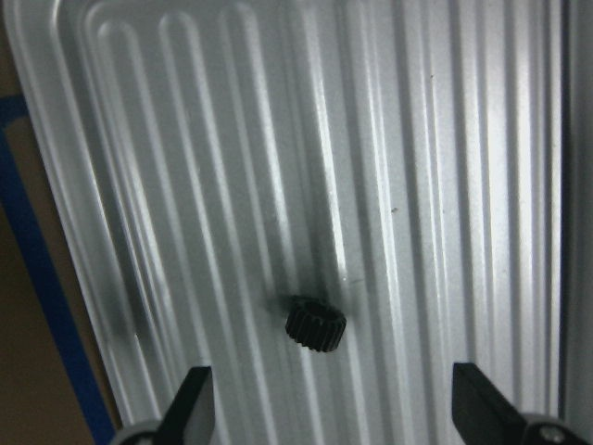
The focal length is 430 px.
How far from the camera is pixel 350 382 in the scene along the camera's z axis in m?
0.19

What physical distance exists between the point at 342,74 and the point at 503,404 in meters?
0.12

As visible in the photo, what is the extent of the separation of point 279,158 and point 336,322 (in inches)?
2.61

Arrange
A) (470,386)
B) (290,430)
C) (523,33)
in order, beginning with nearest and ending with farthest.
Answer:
(470,386), (523,33), (290,430)

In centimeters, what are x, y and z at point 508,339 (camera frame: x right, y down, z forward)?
(9.5, 5.3, 19.5)

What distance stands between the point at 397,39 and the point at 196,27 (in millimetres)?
72

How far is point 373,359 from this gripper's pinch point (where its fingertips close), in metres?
0.04

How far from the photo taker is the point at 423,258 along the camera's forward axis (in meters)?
0.18

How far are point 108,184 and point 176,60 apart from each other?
5.2cm

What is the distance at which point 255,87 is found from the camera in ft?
0.52

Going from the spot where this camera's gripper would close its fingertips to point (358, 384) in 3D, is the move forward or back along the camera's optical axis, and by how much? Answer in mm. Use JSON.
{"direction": "forward", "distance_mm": 32}

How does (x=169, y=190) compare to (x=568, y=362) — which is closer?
(x=169, y=190)

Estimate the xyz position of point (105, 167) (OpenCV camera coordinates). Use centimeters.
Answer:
(-7.1, -2.0, 15.8)

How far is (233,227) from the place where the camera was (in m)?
0.17

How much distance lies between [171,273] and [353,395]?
0.10 m

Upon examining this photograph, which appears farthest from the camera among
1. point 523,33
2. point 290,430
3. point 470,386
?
point 290,430

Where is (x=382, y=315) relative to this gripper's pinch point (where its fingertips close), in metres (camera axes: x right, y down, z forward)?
(0.024, -0.018, 0.025)

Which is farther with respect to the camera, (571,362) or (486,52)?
(571,362)

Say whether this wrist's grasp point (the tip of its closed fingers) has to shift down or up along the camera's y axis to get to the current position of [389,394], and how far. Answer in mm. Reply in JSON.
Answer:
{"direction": "down", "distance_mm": 20}

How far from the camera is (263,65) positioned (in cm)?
15.6

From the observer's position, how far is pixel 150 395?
18.0cm

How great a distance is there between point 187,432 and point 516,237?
0.15m

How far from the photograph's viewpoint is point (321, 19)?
6.05 inches

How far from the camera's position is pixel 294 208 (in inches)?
6.67

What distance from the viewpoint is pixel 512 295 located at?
7.45 inches

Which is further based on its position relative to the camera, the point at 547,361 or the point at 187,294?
the point at 547,361

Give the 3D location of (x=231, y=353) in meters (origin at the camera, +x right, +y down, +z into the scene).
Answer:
(-0.028, 0.055, 0.182)
